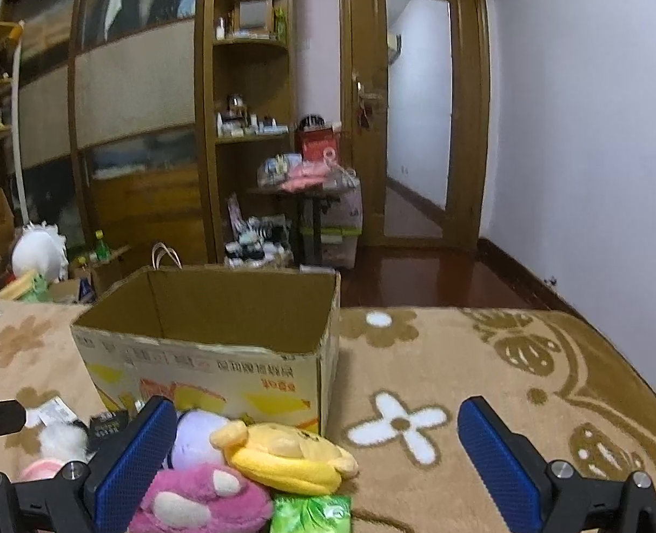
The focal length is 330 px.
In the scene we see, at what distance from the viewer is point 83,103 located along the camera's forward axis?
1.098 metres

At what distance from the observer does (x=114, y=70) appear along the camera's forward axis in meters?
1.063

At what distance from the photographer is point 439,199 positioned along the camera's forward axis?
201.3cm

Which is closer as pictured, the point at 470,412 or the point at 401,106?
the point at 470,412

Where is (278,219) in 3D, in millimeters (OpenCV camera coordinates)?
(-238, -229, 1597)

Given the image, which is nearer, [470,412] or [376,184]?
[470,412]

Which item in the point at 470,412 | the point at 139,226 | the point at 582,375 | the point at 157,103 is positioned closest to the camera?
the point at 470,412

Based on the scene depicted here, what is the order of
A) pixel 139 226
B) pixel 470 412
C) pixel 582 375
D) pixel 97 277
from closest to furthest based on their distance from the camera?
pixel 470 412 → pixel 582 375 → pixel 97 277 → pixel 139 226

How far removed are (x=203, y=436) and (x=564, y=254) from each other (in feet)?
5.223

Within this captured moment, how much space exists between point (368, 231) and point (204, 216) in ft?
3.368

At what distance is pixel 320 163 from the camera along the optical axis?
1.201m

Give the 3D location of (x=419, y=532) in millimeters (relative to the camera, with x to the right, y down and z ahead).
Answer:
(68, 187, 176)

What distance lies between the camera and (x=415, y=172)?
6.388ft

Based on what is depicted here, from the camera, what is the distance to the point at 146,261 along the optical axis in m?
1.472

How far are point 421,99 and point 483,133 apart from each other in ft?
1.444

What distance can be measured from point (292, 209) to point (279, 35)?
85.9 cm

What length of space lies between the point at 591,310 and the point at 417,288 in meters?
0.863

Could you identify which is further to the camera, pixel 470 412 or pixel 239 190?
pixel 239 190

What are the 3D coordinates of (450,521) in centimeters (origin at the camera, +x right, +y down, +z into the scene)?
(9.4, 18.5, 18.1)

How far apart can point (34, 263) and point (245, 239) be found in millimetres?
852

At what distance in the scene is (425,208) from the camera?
2.037 meters

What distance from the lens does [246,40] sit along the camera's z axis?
1.108 metres

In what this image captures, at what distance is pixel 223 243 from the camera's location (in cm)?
140.6
